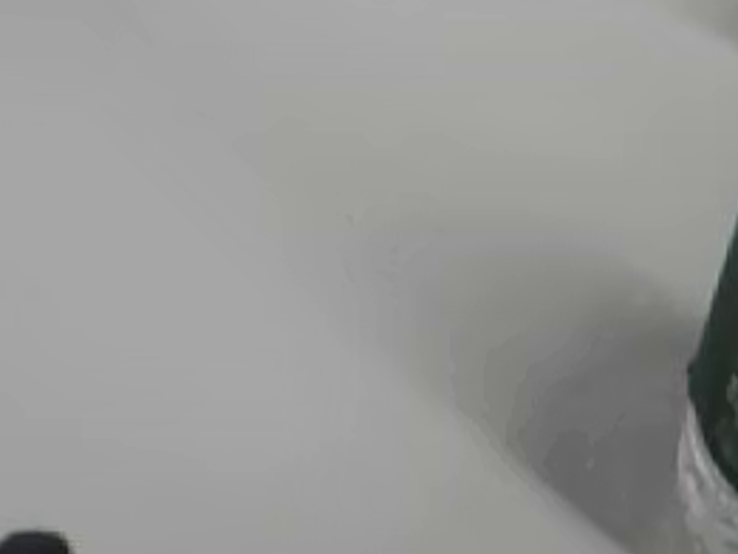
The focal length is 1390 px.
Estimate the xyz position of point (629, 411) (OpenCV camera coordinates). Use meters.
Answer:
(0.049, 0.025, 0.262)

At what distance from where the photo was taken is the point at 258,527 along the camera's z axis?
0.782 feet

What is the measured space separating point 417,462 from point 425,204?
0.075 metres

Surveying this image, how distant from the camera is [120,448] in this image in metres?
0.251

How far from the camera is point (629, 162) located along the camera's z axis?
0.322 m

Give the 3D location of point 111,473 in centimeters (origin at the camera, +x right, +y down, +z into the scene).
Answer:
(-4.5, 3.4, 24.7)

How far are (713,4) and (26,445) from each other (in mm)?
228

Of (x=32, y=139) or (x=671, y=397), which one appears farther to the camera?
(x=32, y=139)

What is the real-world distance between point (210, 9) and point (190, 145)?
61 millimetres

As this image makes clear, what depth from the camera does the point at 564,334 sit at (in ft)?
0.909

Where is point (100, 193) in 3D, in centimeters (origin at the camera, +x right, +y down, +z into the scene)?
(-5.8, -1.8, 30.6)

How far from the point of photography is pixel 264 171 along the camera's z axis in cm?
31.4

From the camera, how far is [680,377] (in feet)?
0.880

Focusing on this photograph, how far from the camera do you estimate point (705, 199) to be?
12.28 inches

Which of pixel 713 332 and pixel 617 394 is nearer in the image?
pixel 713 332

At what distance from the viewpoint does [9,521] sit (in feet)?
0.783

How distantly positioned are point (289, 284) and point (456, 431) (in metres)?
0.052

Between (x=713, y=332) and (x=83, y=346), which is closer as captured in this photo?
(x=713, y=332)

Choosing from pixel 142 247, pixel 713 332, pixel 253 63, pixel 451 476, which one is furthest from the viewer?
pixel 253 63

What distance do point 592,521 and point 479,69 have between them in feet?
0.476

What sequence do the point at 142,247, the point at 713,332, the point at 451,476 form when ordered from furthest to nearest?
1. the point at 142,247
2. the point at 451,476
3. the point at 713,332

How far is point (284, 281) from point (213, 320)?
0.018 m

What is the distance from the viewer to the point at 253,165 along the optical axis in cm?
31.6
